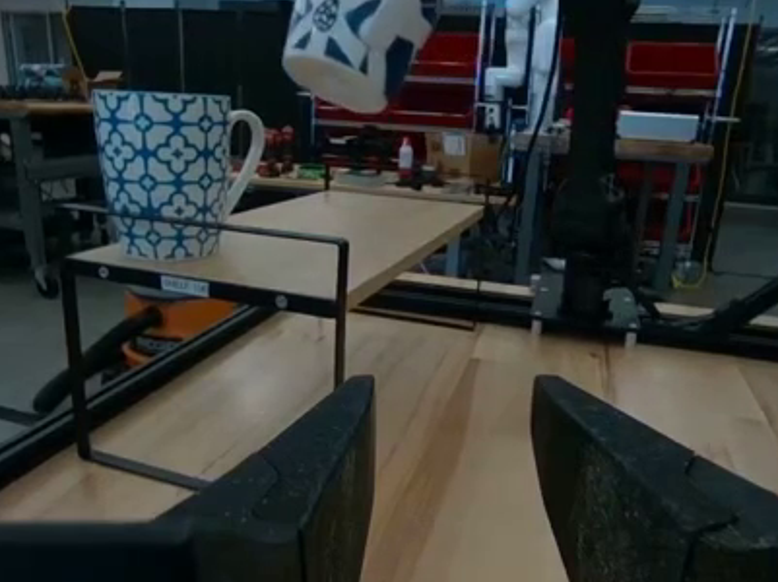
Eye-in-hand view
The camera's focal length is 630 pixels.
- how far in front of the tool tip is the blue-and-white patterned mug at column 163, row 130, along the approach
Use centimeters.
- About 29.7 cm.
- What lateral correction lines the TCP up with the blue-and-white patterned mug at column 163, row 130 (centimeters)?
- That's 16.0 cm to the left.
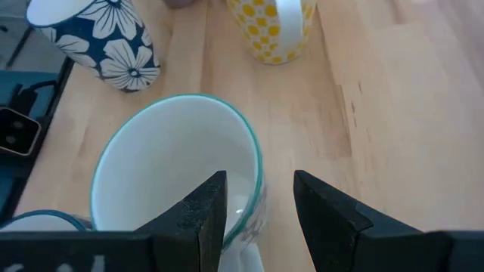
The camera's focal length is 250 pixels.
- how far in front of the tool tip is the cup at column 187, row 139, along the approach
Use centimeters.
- About 4.0 cm.
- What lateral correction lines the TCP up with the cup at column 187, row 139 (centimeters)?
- That's 4.1 cm to the left.
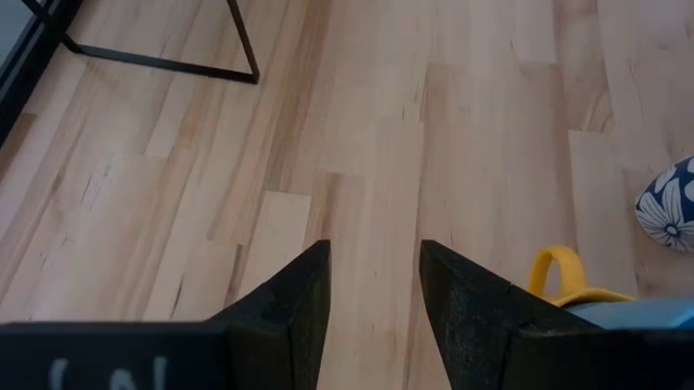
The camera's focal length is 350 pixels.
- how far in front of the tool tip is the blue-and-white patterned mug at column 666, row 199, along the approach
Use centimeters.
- About 16.1 cm.
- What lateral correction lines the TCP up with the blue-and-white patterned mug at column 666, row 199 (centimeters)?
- That's 23.8 cm to the right.
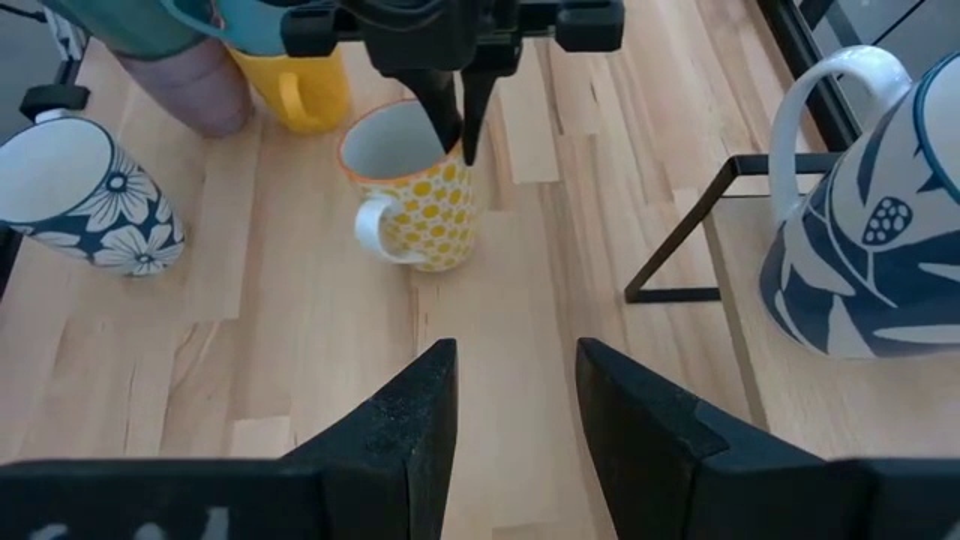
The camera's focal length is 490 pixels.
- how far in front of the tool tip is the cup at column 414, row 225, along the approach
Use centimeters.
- About 21.9 cm.
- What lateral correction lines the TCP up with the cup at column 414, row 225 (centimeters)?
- That's 5.0 cm to the left.
